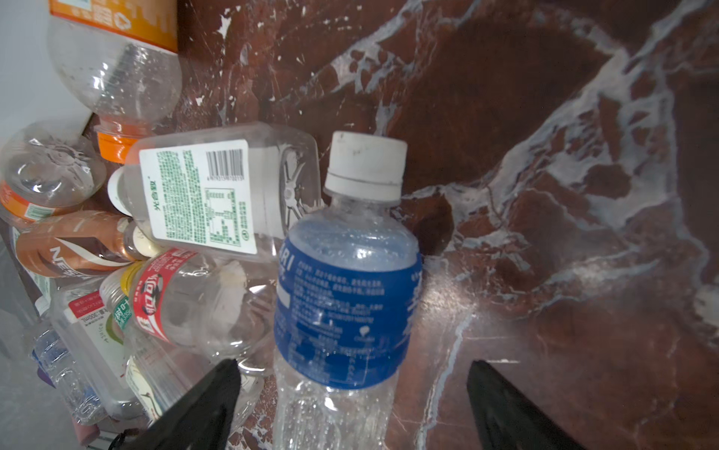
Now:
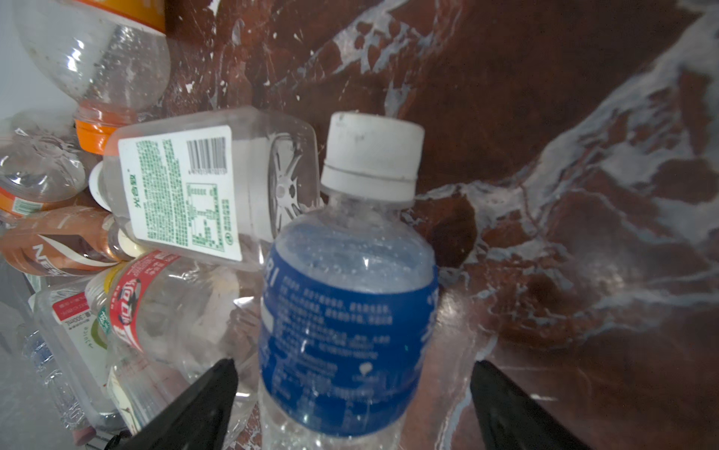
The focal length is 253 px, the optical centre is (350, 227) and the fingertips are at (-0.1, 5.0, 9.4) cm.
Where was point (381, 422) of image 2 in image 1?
[377, 376]
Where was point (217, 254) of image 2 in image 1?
[233, 249]
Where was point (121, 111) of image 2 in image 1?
[137, 124]
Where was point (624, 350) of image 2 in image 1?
[570, 316]
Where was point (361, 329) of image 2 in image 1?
[360, 299]
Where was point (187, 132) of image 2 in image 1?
[206, 145]
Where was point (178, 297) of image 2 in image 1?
[199, 288]
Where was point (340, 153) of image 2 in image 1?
[341, 164]
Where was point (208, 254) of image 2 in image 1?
[224, 249]
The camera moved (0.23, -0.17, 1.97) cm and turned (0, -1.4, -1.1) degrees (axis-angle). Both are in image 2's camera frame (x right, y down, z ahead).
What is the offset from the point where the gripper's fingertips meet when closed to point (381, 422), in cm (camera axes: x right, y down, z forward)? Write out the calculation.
Same point in image 1: (377, 376)
Lens distortion: small
Without the rotation = (377, 376) rotated by (0, 1.4, 1.1) degrees = (380, 377)
Disparity in y = 377 − 422 = -45 px
Pixels from centre = 377 − 227 = 150 px
Depth = (focal length × move down − pixels from centre × move ahead) / disparity = (253 × (-0.17) − 150 × 1.97) / (-45) = (-43.01 − 295.5) / (-45) = -338.51 / (-45) = 7.5 cm
Right of the camera ≈ 0.9 cm
Down from the camera ≈ 5.4 cm
Offset = (right, down, depth) − fingertips = (0.9, 5.4, 7.5) − (-0.1, 5.0, 9.4) = (1.0, 0.4, -1.9) cm
Between the fingers? yes
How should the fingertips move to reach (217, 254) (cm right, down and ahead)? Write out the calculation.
Same point in image 1: (233, 249)
Lens distortion: small
Without the rotation = (233, 249) rotated by (0, 1.4, 1.1) degrees = (240, 247)
Disparity in x = 240 − 217 = 23 px
Pixels from centre = 240 − 350 = -110 px
Depth = (focal length × move right − pixels from centre × move ahead) / disparity = (253 × 0.23 − (-110) × 1.97) / 23 = (58.19 − (-216.7)) / 23 = 274.89 / 23 = 12.0 cm
Right of the camera = (x − centre x) × depth / focal length = (217 − 350) × 12.0 / 253 = -6.3 cm
Down from the camera = (y − centre y) × depth / focal length = (254 − 227) × 12.0 / 253 = 1.3 cm
Offset = (right, down, depth) − fingertips = (-6.3, 1.3, 12.0) − (-0.1, 5.0, 9.4) = (-6.2, -3.7, 2.6) cm
Between the fingers? no
